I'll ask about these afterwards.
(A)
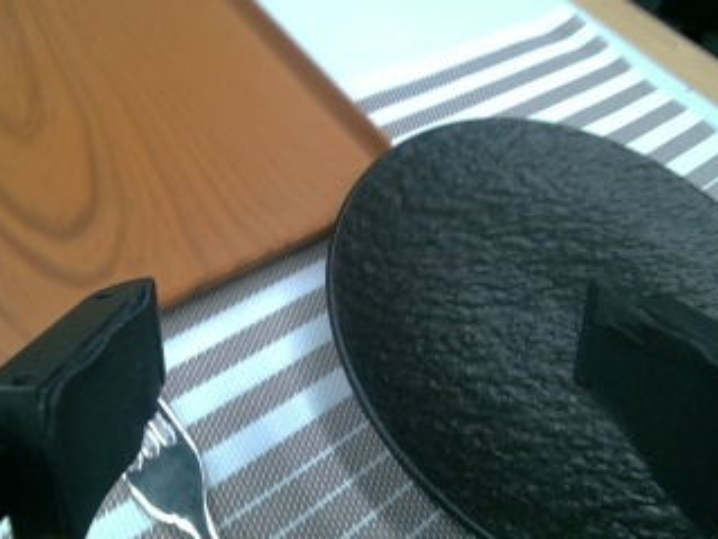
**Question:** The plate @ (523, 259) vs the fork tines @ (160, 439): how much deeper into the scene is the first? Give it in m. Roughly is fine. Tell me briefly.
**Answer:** Looks like 0.06m.

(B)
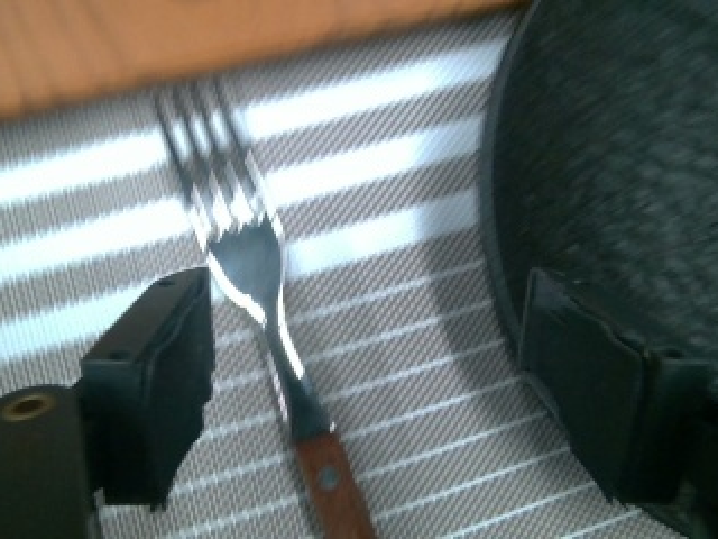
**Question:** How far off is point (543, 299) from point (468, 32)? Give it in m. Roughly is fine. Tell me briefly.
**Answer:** Roughly 0.11m.

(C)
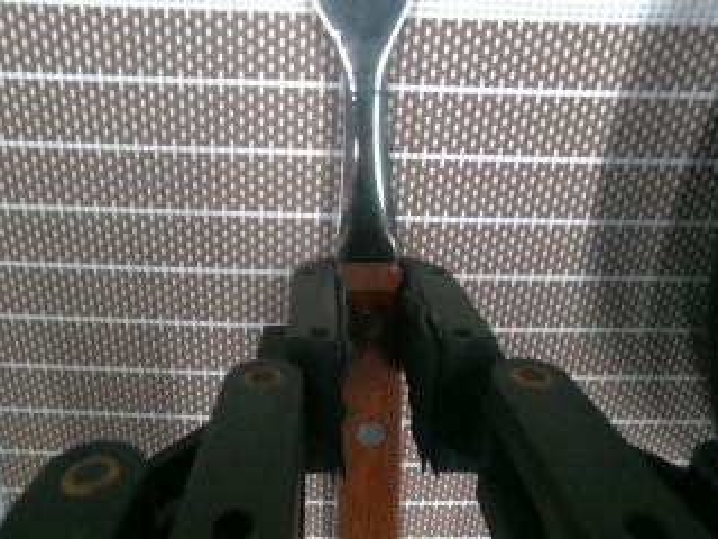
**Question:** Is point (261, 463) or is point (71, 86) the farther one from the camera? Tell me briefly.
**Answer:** Point (71, 86), it's more distant.

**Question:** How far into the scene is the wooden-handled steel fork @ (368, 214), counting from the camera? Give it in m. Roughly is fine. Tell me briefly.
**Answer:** It's about 0.08m away.

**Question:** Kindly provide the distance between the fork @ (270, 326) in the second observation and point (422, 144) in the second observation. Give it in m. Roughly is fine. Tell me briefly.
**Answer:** Best guess: 0.08m.

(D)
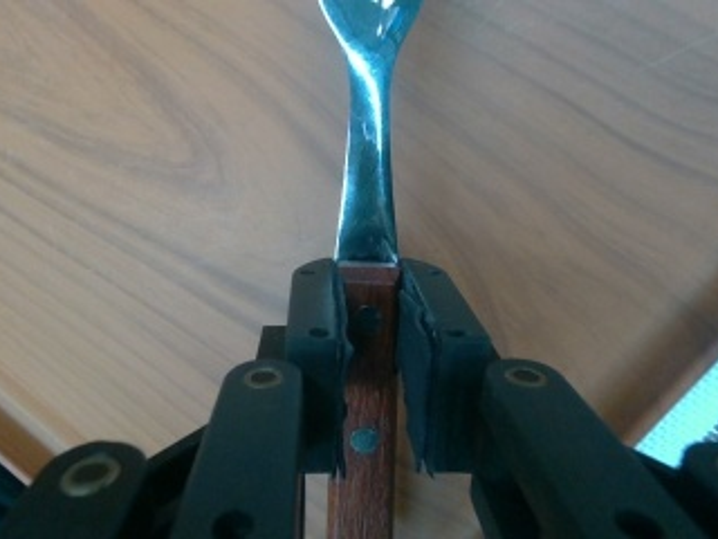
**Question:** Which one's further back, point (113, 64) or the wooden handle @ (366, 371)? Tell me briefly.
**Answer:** Point (113, 64) is further away.

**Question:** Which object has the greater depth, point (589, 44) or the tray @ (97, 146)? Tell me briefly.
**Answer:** The farther one is the tray @ (97, 146).

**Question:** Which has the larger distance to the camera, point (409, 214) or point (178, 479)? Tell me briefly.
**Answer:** Farther: point (409, 214)

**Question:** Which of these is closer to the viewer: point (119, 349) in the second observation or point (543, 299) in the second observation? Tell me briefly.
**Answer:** Pretty sure it's point (119, 349) in the second observation.

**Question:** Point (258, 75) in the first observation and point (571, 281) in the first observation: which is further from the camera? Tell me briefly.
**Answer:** Point (258, 75) in the first observation is deeper.

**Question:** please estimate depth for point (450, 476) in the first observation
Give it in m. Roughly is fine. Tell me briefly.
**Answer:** Maybe 0.16m.

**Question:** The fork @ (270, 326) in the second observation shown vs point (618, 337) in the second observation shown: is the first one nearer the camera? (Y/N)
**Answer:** N

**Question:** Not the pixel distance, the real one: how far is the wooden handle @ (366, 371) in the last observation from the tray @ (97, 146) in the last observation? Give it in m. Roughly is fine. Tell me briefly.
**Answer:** They're about 0.11m apart.

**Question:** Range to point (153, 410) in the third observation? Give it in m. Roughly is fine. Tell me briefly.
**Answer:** Roughly 0.12m.

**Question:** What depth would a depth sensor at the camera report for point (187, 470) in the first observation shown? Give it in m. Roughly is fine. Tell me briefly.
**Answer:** Looks like 0.16m.

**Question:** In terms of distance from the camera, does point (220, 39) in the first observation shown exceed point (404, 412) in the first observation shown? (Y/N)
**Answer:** Y

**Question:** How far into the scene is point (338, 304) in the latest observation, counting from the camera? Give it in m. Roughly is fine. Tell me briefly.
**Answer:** The depth is 0.09m.

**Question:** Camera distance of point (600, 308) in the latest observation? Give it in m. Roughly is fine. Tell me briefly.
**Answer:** The camera is 0.12m from point (600, 308) in the latest observation.

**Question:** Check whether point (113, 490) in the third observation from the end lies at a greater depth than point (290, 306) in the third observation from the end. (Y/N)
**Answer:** N

